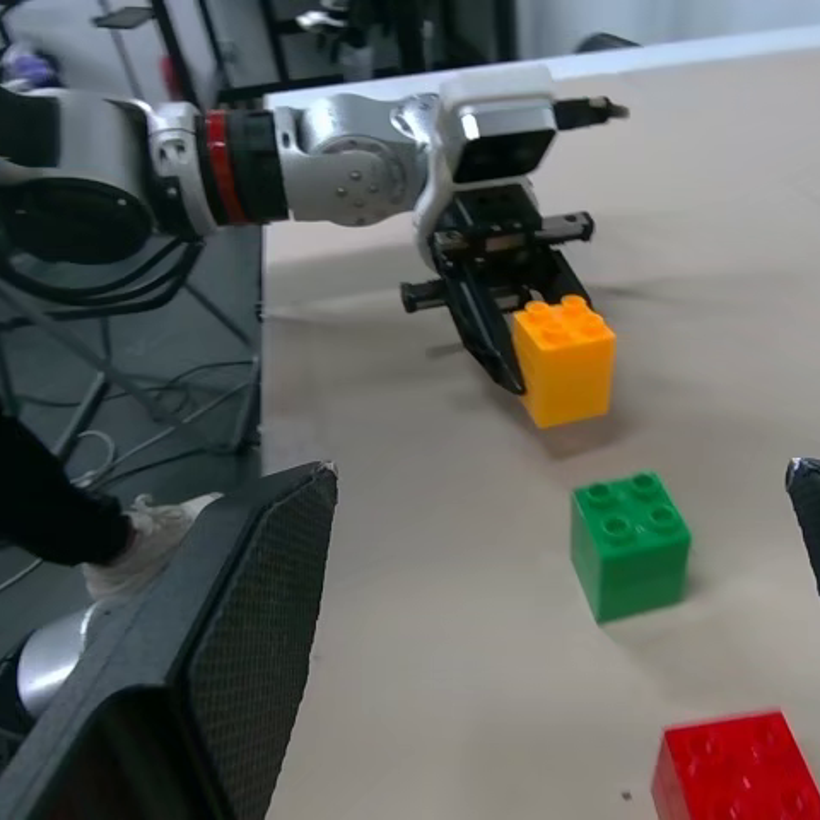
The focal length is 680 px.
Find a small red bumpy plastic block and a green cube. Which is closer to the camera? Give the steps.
Small red bumpy plastic block: at (740, 767), depth ≈ 15.1 cm
Green cube: at (631, 533), depth ≈ 20.4 cm
Comparison: 15.1 < 20.4
Closer to the camera: small red bumpy plastic block
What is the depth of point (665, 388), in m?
0.32
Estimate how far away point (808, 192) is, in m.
0.48
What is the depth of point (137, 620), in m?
0.06
